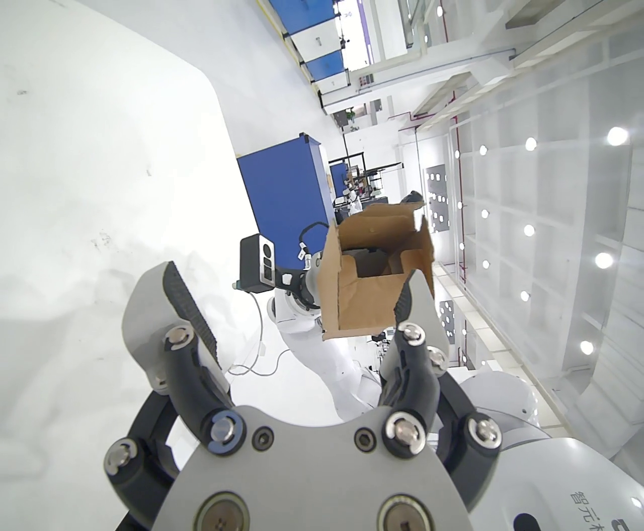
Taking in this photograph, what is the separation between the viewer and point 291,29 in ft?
13.02

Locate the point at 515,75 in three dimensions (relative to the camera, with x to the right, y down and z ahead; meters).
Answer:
(3.632, -3.539, 3.928)

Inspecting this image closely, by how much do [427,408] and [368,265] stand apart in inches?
6.07

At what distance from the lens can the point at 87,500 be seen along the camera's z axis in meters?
0.21

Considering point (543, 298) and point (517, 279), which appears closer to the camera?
point (543, 298)

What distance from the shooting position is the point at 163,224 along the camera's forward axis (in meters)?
0.37

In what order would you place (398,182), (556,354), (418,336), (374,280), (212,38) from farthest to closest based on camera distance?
(398,182) → (556,354) → (212,38) → (374,280) → (418,336)

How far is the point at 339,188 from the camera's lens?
286.5 centimetres

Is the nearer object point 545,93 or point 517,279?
point 545,93

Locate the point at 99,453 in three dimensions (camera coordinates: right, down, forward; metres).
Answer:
(-0.225, 0.190, 0.230)

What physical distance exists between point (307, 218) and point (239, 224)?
20.01 inches

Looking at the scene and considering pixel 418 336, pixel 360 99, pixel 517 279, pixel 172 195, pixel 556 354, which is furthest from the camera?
pixel 360 99

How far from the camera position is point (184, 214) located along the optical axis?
41.2cm

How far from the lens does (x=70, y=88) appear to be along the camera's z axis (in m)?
0.25

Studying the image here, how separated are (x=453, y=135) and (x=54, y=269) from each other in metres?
8.19

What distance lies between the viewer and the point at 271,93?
3.20 m

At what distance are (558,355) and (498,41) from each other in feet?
19.05

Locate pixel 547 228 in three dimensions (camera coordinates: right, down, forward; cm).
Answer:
(413.2, -77.9, 402.8)

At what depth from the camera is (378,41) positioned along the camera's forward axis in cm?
505.6

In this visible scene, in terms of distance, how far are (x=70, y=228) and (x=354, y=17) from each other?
7.03 m

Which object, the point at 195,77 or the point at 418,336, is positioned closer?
the point at 418,336

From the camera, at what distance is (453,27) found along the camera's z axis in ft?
15.46

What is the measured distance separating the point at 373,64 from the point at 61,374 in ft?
22.80
